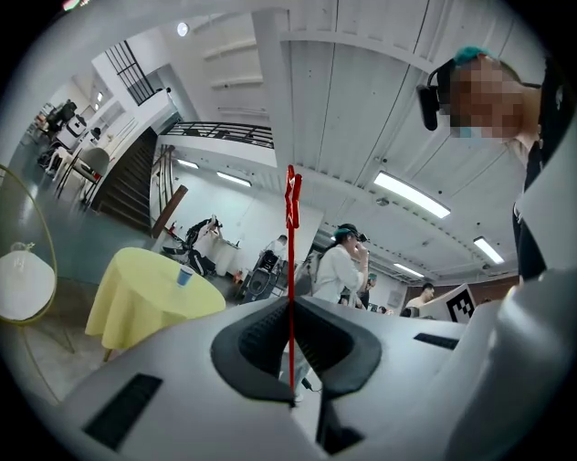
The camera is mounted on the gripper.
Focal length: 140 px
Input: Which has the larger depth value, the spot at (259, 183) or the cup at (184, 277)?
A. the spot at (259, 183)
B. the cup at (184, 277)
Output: A
